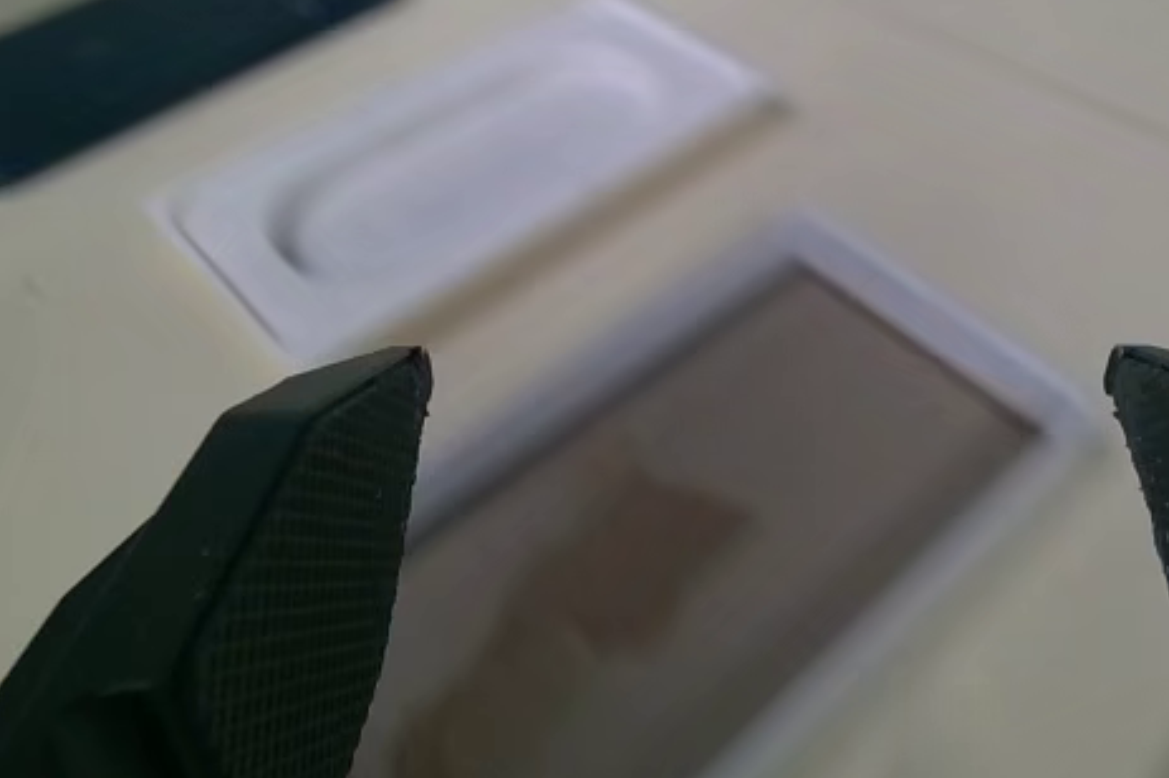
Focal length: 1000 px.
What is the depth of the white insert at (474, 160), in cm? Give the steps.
Actual size ≈ 16.5 cm
Opposite edges: (224, 286), (705, 45)
Size in the image = √((705 - 224)² + (286 - 45)²) = 538 px
Depth = focal length · actual size / size in the image = 1000 · 16.5 / 538 = 30.7 cm
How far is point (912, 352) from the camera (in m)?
0.237
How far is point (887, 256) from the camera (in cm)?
25.9
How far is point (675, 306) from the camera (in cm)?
25.4
